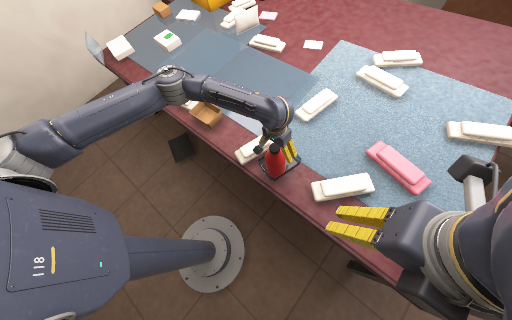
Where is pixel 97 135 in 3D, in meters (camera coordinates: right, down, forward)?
(-0.432, -0.067, 0.513)

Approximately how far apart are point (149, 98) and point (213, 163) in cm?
130.9

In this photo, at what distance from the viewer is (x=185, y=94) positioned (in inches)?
23.54

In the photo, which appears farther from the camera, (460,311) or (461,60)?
(461,60)

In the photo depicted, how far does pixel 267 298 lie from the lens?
133.9 cm

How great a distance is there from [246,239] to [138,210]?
1.039m

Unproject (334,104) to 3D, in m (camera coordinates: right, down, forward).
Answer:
(0.439, -0.311, 1.054)

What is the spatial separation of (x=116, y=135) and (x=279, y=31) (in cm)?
201.4

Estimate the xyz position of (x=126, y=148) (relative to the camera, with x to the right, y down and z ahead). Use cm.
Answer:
(-140.0, -12.4, 203.5)

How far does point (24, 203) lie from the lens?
1.235 feet

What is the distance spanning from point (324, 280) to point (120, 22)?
11.081 ft

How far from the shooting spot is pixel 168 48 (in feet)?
4.573

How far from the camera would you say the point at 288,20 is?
1.421 meters

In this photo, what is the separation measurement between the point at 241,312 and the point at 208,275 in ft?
1.149

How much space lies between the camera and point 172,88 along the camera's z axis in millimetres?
560

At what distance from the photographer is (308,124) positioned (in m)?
1.021

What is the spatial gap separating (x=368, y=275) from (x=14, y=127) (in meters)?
3.528

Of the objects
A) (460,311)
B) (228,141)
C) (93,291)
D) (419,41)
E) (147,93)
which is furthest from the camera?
(419,41)

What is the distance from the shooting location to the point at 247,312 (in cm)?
132.0

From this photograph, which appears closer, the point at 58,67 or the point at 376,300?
the point at 376,300

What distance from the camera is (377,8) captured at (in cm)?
135.6

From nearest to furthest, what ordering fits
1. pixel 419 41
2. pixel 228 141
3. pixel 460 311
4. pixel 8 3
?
1. pixel 460 311
2. pixel 228 141
3. pixel 419 41
4. pixel 8 3

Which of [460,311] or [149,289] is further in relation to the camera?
[149,289]
